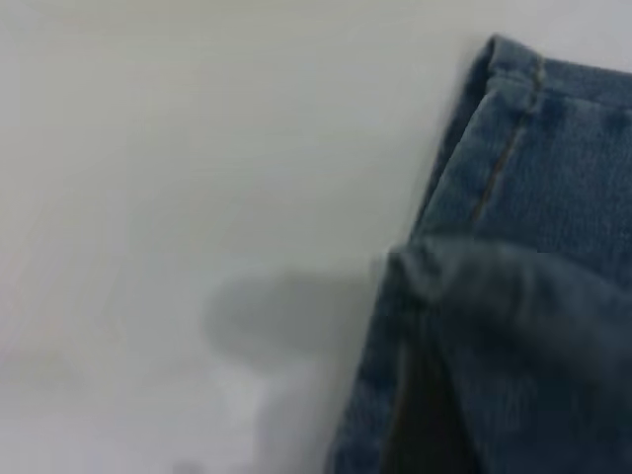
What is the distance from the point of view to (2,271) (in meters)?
0.199

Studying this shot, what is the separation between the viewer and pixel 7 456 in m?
0.180

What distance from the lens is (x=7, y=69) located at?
0.223 metres
